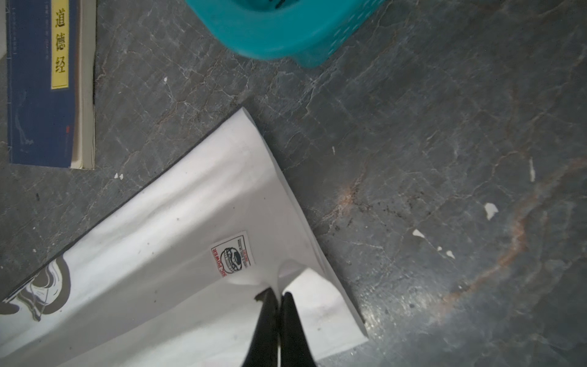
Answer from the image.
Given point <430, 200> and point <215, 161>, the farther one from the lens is point <215, 161>.
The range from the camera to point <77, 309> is 239 mm.
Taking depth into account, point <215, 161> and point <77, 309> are 240 mm apart.
